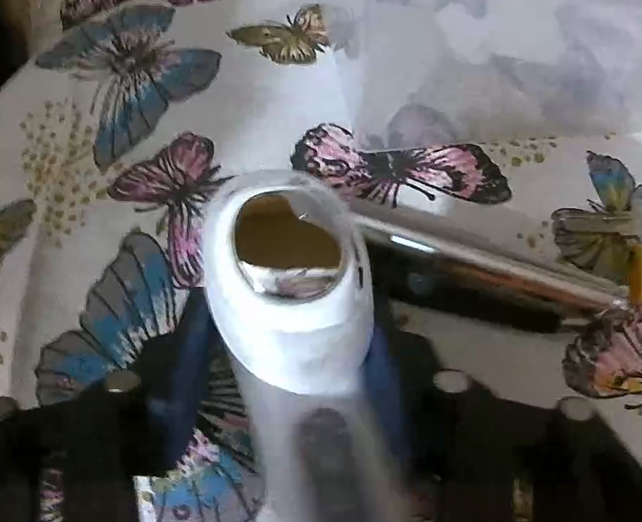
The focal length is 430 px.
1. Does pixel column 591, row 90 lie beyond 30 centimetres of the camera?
no
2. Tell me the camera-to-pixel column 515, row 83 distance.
12.5 centimetres
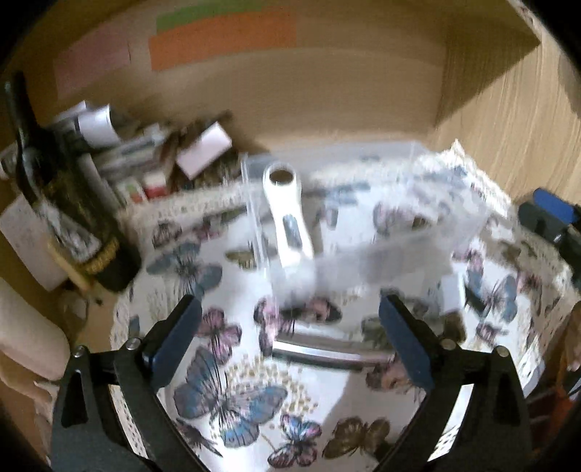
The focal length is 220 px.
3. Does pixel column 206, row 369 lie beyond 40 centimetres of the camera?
no
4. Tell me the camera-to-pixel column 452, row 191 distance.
23.0 centimetres
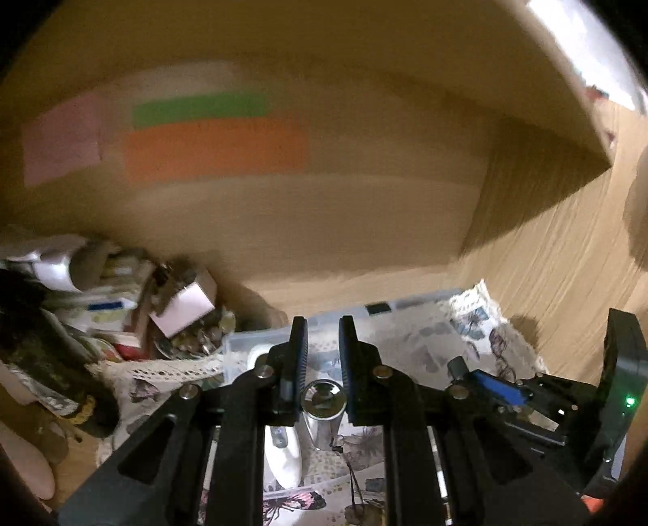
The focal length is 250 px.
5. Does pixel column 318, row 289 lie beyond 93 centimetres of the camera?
no
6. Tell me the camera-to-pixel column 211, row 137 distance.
21.1 centimetres
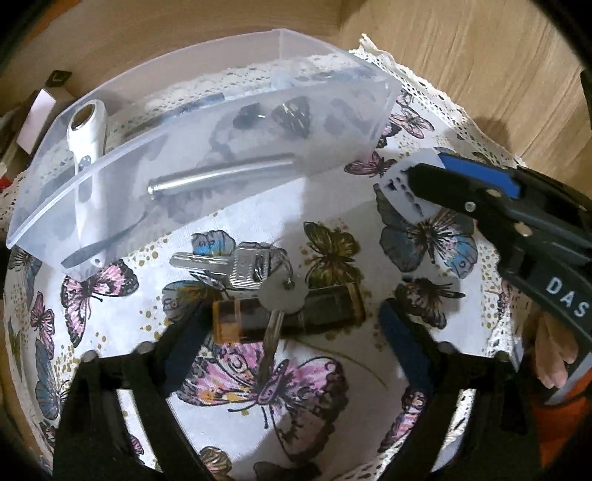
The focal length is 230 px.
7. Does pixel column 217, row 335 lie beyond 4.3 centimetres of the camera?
yes
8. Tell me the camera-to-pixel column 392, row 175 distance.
11.3 centimetres
